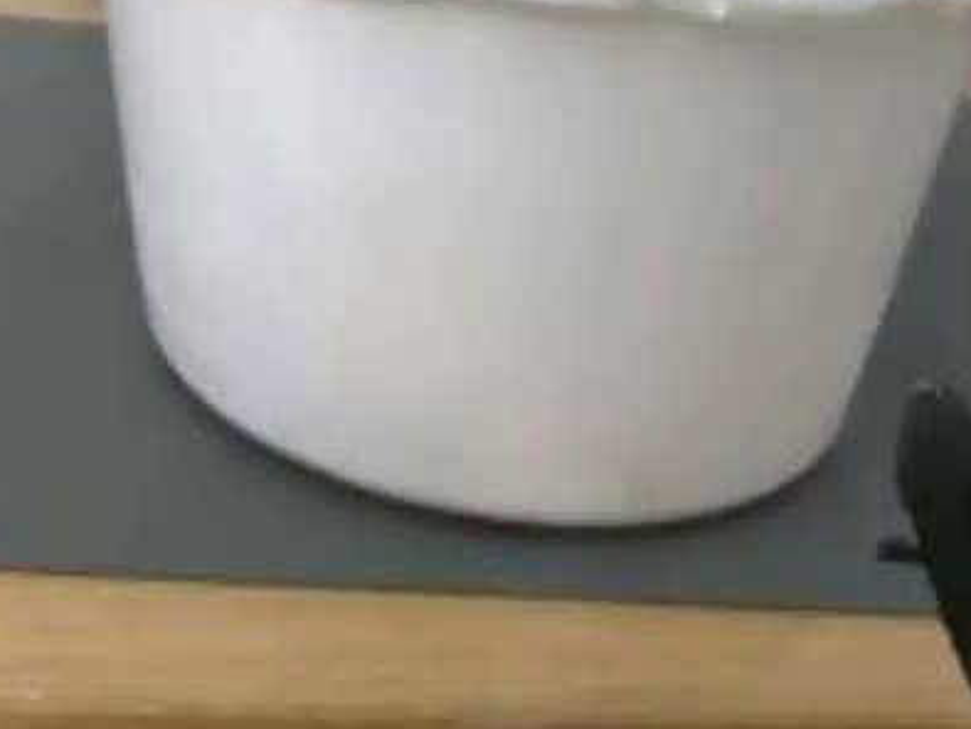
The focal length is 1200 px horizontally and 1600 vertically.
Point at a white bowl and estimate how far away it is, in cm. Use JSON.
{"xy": [538, 136], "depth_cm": 22.5}
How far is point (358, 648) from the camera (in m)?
0.241
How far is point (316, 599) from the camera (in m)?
0.252
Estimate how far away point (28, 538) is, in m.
0.259
